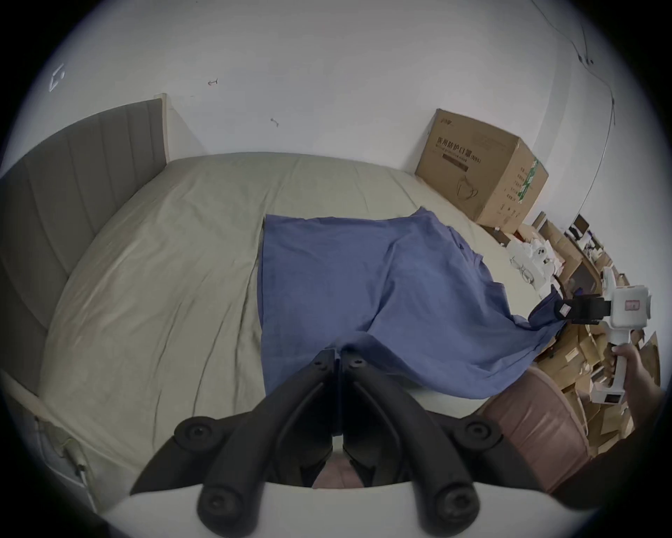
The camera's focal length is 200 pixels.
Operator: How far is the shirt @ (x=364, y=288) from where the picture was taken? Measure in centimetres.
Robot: ~32.8 cm.
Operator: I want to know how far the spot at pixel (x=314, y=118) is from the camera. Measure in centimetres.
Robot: ~82.5 cm.
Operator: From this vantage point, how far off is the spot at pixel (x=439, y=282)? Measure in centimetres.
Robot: ~38.0 cm.
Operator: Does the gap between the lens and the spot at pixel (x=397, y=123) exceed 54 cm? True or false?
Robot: True.
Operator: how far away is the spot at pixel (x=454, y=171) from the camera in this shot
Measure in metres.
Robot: ~0.880 m.
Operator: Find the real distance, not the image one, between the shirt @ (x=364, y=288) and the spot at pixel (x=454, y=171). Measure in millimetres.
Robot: ~995 mm.
